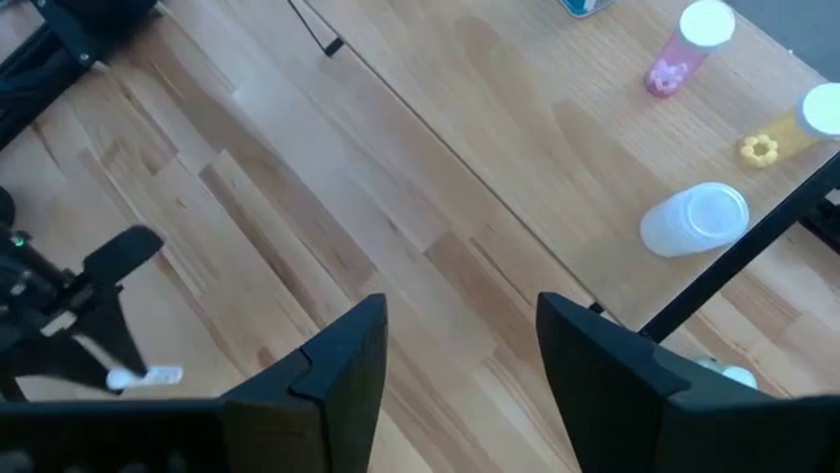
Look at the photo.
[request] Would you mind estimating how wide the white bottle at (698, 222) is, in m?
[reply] 0.031
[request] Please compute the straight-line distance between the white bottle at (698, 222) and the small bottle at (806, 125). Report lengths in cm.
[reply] 7.0
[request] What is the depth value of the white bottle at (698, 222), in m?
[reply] 0.208
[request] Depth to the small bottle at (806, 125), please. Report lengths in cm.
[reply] 20.6
